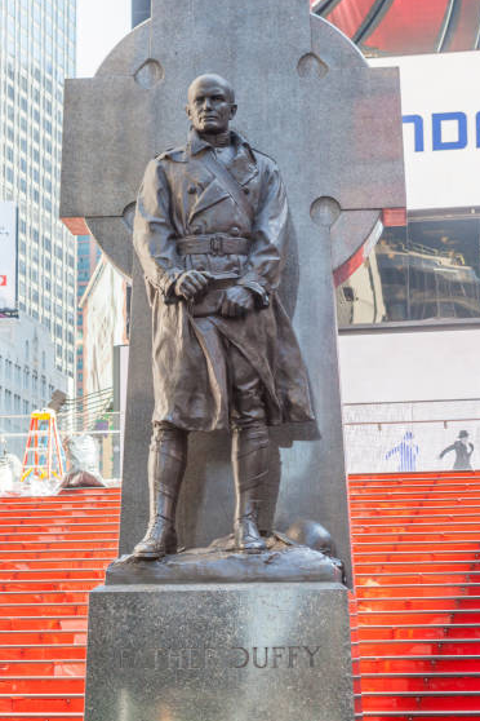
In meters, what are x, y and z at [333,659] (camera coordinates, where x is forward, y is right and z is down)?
(4.59, 0.42, 1.35)

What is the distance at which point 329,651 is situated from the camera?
181 inches

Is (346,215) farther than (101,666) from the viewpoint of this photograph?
Yes

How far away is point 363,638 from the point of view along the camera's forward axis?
816 centimetres

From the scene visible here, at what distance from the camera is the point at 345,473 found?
582 centimetres

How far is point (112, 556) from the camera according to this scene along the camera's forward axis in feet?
35.7

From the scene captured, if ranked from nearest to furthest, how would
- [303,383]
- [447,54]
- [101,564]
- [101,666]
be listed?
[101,666], [303,383], [101,564], [447,54]

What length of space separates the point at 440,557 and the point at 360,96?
5175 millimetres

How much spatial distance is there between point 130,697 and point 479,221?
2284 centimetres

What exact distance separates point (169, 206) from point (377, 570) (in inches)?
207

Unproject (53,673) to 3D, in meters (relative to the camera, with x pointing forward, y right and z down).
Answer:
(7.95, -1.46, 2.45)

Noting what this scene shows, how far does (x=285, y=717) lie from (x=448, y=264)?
22.6 metres

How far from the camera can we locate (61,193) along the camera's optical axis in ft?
21.0

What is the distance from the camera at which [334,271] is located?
626 cm

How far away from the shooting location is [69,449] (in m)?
16.5

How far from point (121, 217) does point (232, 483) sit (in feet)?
6.04

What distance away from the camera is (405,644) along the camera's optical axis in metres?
7.95

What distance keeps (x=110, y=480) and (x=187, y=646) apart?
13.5 metres

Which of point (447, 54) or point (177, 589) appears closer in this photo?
point (177, 589)

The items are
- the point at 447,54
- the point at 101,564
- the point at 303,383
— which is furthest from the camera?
the point at 447,54

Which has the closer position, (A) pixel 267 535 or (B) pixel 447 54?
(A) pixel 267 535

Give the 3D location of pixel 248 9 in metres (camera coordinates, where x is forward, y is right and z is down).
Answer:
(6.47, 0.05, -2.24)

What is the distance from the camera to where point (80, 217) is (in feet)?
20.9
